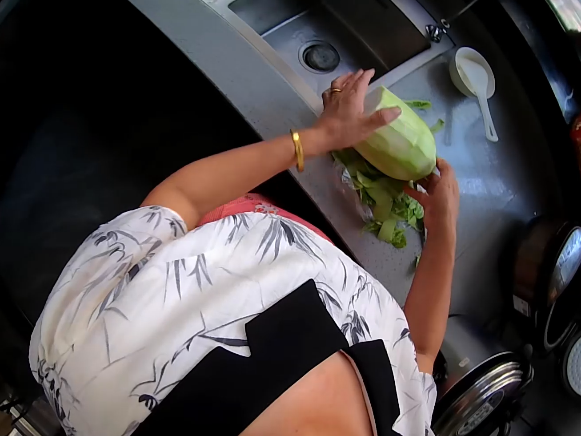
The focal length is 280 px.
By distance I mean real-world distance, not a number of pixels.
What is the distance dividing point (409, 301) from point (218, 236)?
0.316 meters

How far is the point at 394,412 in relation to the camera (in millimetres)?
182

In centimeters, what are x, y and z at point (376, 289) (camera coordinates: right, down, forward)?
(9.4, 7.5, 28.0)

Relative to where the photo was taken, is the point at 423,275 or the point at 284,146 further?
the point at 423,275

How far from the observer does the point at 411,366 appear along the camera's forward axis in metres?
0.226

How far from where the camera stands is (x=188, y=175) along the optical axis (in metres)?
0.301

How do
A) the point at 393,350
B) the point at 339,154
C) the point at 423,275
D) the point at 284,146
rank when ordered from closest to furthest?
the point at 393,350 < the point at 284,146 < the point at 423,275 < the point at 339,154

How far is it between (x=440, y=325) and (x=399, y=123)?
0.305 metres

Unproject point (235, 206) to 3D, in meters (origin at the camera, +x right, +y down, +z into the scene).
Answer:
(-0.091, -0.021, 0.457)

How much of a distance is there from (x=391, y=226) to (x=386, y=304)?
0.237 metres

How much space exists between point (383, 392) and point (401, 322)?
9.9 cm

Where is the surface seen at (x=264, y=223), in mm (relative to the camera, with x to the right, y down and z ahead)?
(-24, 5, 247)

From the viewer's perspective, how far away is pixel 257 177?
0.334m

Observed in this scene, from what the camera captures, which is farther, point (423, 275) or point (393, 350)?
point (423, 275)

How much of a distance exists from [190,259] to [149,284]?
0.131 ft

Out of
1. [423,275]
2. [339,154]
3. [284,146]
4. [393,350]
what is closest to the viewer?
[393,350]

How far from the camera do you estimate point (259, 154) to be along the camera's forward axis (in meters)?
0.320

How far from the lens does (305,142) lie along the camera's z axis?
0.332 meters

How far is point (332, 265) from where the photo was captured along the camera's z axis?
240mm

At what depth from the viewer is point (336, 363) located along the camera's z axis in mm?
179

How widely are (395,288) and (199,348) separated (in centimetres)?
47.6

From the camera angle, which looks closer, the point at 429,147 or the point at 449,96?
the point at 429,147

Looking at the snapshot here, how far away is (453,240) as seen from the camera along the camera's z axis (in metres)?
0.350
